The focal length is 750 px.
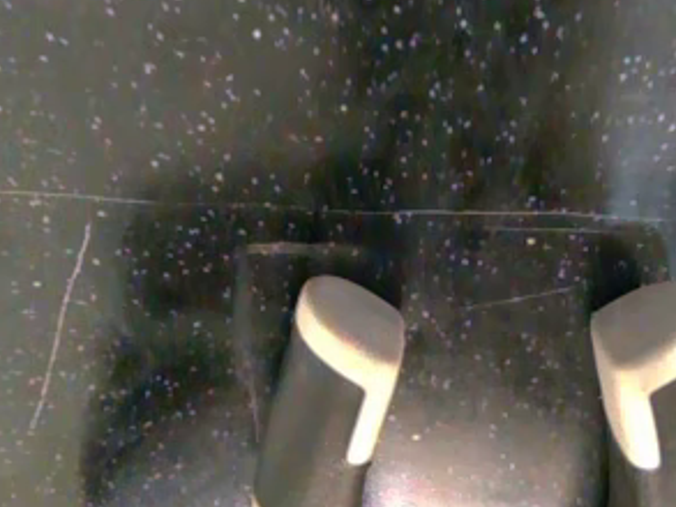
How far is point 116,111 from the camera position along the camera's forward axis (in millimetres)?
84

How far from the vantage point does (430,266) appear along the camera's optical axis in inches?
3.40

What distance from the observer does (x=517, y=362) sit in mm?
89

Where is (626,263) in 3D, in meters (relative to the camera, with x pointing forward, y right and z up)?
(0.084, 0.034, -0.001)

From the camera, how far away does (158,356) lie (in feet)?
0.30

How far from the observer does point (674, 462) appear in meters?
0.07

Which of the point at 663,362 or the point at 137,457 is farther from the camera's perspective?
the point at 137,457

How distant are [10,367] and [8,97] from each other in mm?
33

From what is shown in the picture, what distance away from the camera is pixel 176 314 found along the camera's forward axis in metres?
0.09

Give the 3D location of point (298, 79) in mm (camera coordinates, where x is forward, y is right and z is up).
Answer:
(81, -4, 18)

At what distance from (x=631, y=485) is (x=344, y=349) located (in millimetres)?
36

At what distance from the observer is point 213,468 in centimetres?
9.8

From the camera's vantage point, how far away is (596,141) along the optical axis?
80mm

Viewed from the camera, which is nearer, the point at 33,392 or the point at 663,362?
the point at 663,362

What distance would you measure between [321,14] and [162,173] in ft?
0.08

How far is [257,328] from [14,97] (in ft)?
0.12

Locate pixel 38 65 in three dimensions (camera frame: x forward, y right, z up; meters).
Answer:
(0.083, -0.031, 0.019)

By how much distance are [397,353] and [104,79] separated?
0.04 meters

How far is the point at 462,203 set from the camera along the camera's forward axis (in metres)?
0.08
